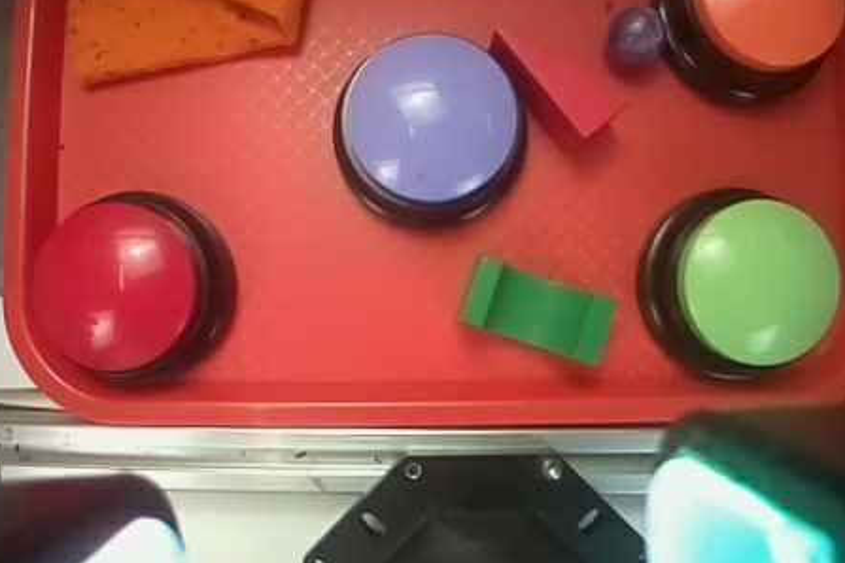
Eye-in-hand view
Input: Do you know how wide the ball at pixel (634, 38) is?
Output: 2.4 cm
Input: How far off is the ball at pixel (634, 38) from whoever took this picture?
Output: 27.5 cm
